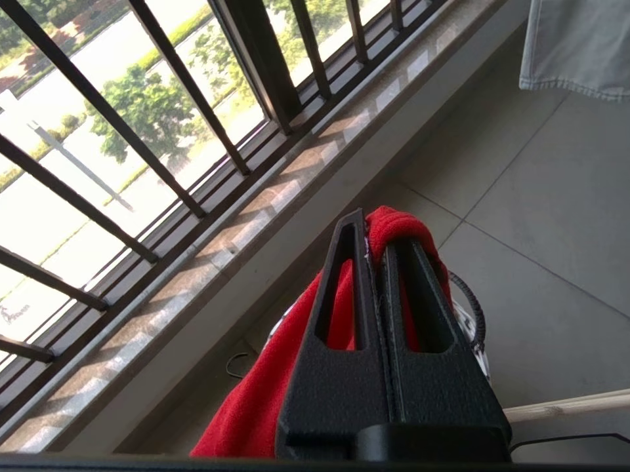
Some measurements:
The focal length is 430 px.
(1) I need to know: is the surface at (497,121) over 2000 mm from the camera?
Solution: No.
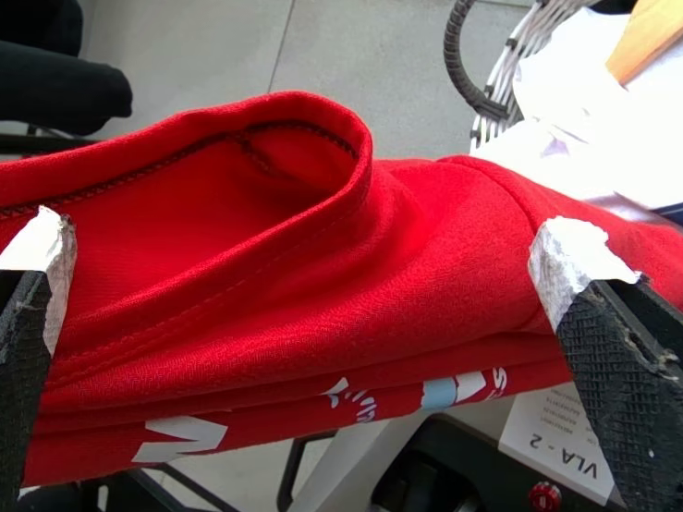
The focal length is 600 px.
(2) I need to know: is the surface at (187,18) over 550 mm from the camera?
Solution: Yes.
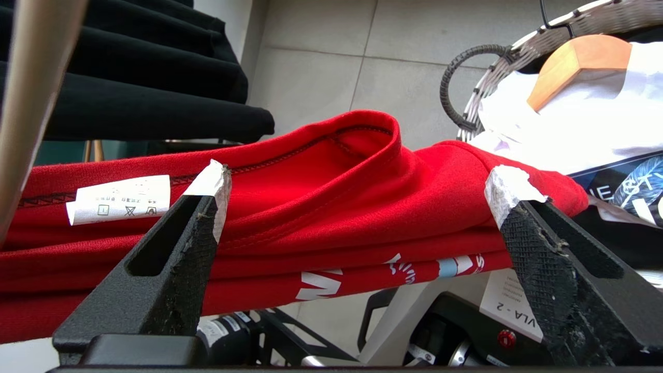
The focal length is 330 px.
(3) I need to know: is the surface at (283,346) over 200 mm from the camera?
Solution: Yes.
